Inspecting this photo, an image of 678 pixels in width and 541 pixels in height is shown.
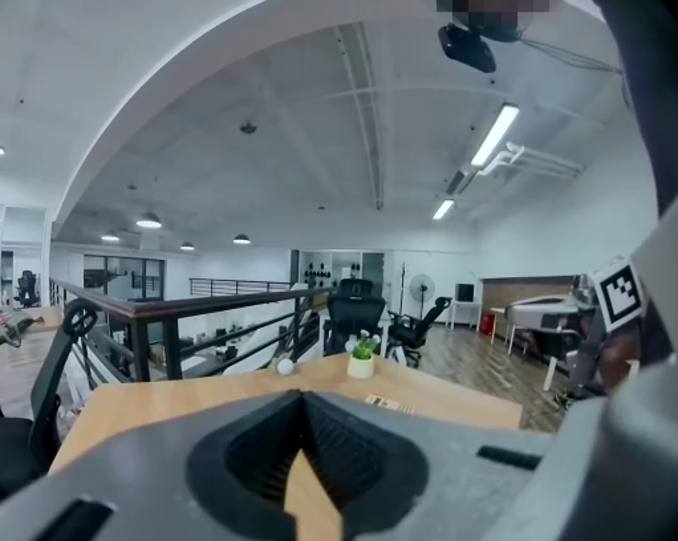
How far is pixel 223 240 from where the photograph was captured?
5.497 meters

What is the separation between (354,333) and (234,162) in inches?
149.02

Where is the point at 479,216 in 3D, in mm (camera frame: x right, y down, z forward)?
(4021, -1570, 5268)

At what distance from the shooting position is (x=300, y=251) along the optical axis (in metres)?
5.564

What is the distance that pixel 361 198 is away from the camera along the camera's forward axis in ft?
17.644

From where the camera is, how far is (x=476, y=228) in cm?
546.9

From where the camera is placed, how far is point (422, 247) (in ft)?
17.769

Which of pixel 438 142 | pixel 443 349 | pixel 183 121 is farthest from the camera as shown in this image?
pixel 443 349

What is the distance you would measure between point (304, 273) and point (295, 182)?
2.430 metres

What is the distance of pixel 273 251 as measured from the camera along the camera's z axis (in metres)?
5.427

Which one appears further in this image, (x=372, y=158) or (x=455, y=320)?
(x=455, y=320)

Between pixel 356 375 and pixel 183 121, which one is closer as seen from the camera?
pixel 356 375

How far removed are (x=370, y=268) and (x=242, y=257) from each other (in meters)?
3.694

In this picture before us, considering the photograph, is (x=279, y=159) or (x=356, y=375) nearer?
(x=356, y=375)

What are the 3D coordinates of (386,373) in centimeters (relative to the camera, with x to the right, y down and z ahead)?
(21.3, 42.8, 78.3)

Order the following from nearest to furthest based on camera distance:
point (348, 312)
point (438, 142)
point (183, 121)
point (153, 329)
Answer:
point (348, 312) → point (183, 121) → point (438, 142) → point (153, 329)

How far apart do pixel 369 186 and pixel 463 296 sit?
3.798 m

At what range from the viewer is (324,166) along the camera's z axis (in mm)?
3878

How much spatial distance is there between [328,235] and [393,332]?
351.2 centimetres

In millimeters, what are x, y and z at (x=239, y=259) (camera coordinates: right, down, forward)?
(-2907, -378, 5432)

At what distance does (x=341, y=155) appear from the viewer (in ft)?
11.741

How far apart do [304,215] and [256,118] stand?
3.307 m

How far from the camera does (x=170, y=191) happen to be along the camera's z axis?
3.774 metres
